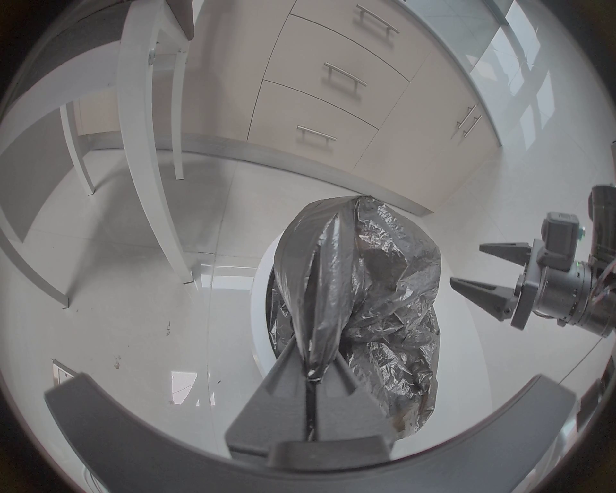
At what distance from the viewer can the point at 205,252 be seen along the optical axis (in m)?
0.364

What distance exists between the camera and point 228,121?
44.6cm

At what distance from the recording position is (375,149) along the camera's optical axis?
23.82 inches

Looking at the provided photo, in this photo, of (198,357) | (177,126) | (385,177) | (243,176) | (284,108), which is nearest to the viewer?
(198,357)

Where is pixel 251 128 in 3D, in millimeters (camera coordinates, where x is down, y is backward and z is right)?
(-411, -484, -196)

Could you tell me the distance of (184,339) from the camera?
0.246 meters

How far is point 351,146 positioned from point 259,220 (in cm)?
46.6

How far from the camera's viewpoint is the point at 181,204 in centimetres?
40.4

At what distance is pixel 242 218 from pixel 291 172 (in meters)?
0.385

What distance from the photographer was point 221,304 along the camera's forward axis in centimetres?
31.6

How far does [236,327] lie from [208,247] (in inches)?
8.08

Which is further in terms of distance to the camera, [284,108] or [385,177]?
[385,177]

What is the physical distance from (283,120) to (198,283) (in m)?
0.561

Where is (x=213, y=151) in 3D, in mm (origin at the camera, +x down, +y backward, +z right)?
(-394, -565, -385)

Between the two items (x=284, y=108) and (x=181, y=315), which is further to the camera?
(x=284, y=108)

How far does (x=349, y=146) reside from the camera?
58.9cm

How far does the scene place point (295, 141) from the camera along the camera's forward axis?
552mm

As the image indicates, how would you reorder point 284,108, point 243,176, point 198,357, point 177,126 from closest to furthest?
point 198,357 < point 177,126 < point 284,108 < point 243,176

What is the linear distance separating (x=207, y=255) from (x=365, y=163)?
2.290 feet

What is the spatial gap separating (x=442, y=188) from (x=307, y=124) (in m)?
0.893

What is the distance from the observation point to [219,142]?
532 mm

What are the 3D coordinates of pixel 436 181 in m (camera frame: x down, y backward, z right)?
(-0.379, -0.769, 0.743)

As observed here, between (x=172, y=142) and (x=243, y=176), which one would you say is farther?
(x=243, y=176)
